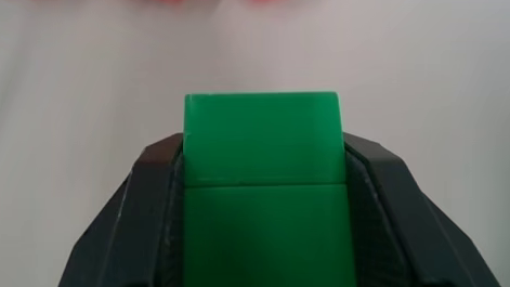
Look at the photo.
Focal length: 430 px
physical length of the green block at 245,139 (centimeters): 3
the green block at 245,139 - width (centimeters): 2
